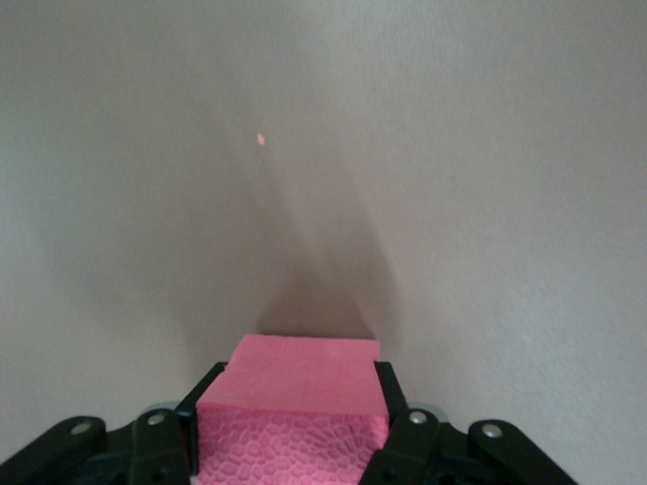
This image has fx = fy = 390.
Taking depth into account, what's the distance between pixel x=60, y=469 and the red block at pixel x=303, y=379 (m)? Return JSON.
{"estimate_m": 0.067}

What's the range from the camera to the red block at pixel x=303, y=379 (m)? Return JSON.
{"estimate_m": 0.128}

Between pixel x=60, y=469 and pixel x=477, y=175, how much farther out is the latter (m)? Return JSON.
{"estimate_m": 0.065}

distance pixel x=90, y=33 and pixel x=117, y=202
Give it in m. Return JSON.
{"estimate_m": 0.071}

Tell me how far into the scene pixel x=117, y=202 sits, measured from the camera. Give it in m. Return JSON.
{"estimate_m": 0.174}

